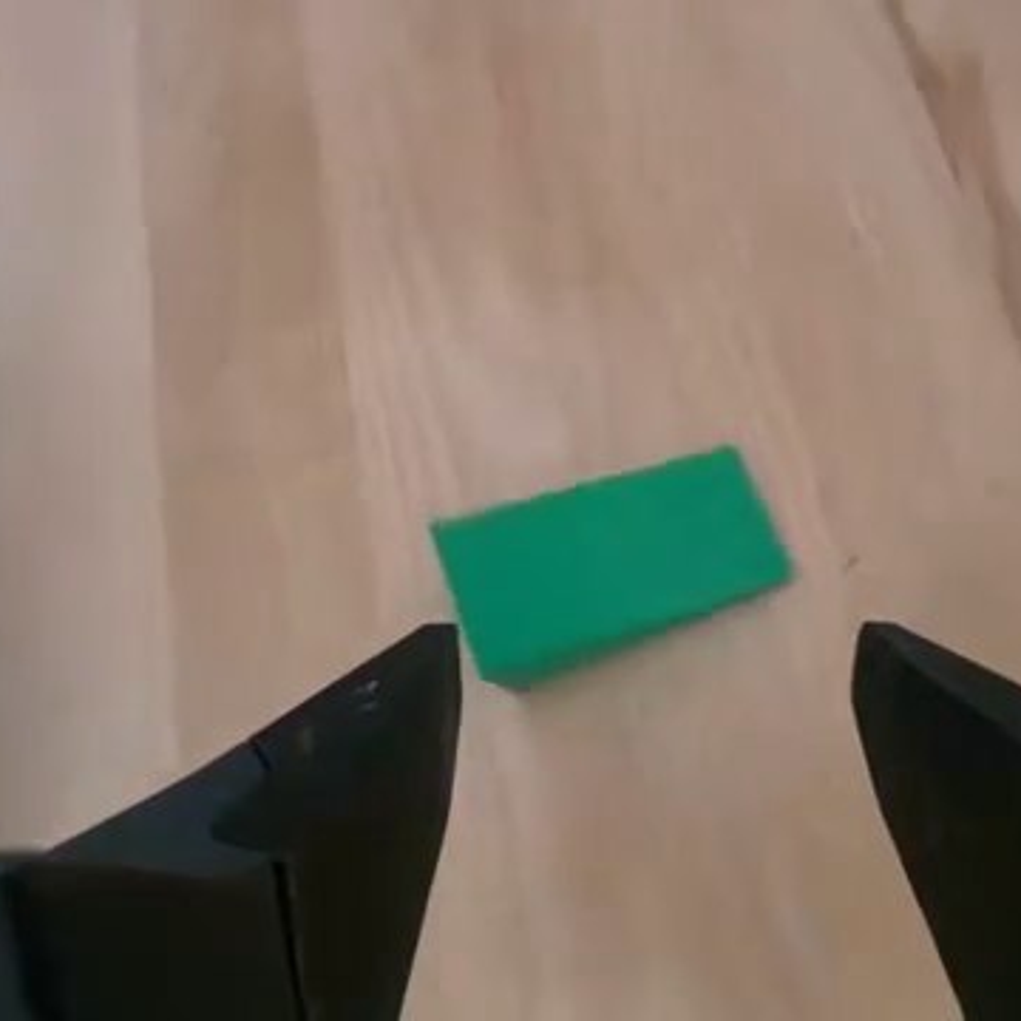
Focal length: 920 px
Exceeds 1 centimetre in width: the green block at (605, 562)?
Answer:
Yes.
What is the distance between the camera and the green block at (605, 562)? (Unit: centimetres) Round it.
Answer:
That's 17 centimetres.
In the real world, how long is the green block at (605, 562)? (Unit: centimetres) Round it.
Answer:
close to 6 centimetres
